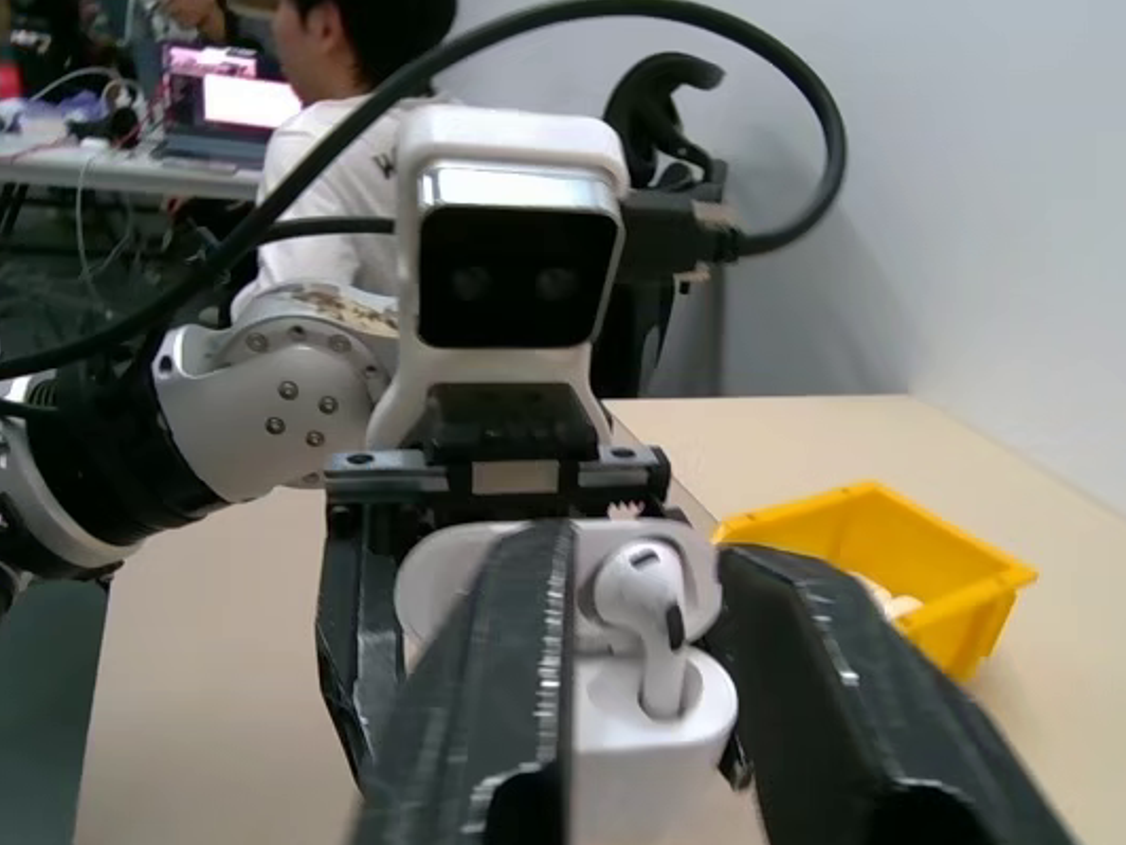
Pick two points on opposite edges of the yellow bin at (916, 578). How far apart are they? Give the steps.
Physical size ≈ 13.4 cm
Endpoints: (786, 504), (1002, 628)
Apparent size = sqrt((1002 - 786)^2 + (628 - 504)^2) = 249 px
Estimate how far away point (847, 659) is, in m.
0.069
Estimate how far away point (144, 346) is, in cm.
24.4
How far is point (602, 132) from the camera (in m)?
0.166
